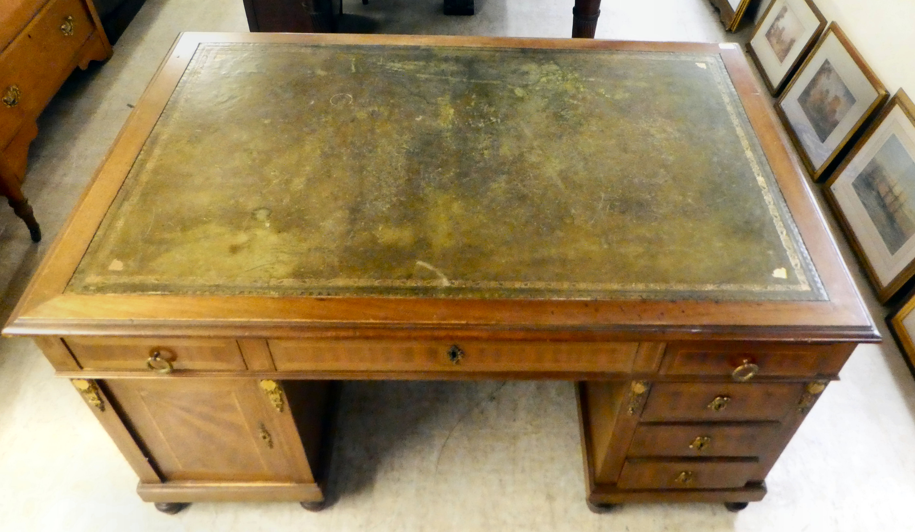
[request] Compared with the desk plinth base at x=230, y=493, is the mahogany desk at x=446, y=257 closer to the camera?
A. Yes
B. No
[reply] A
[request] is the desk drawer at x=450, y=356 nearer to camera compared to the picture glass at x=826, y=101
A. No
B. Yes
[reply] B
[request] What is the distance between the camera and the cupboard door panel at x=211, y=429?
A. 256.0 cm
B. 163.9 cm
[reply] B
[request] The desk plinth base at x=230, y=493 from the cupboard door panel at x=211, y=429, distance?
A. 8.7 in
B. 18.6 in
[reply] A
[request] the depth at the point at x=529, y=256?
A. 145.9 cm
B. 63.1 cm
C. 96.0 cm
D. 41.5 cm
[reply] A
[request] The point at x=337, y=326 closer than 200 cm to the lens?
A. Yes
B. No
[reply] A
